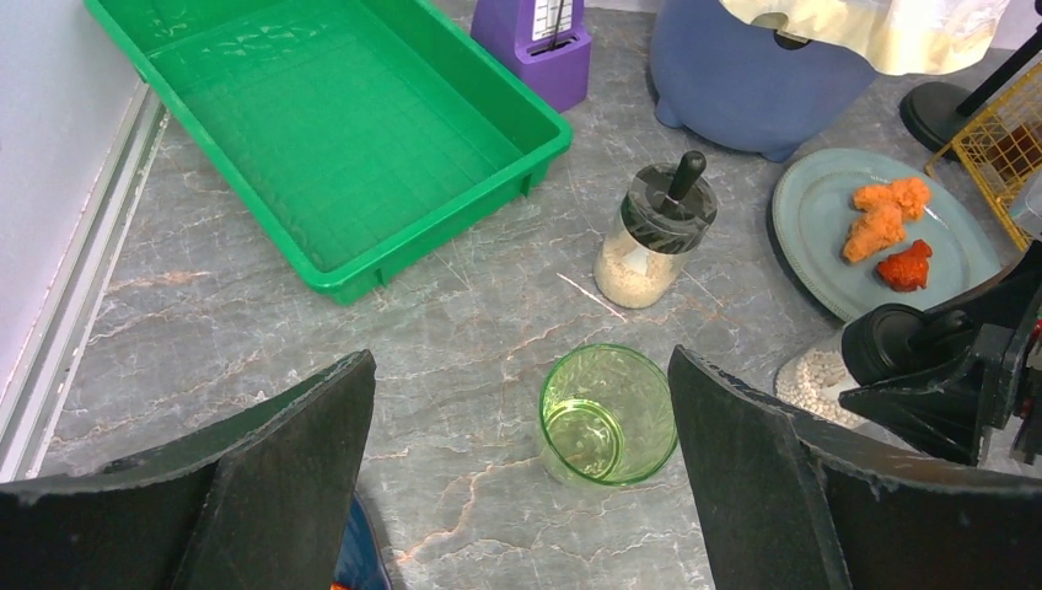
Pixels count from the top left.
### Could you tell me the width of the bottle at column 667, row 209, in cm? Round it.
6 cm

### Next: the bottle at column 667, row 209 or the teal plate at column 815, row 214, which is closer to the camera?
the bottle

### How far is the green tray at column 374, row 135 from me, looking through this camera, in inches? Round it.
19 in

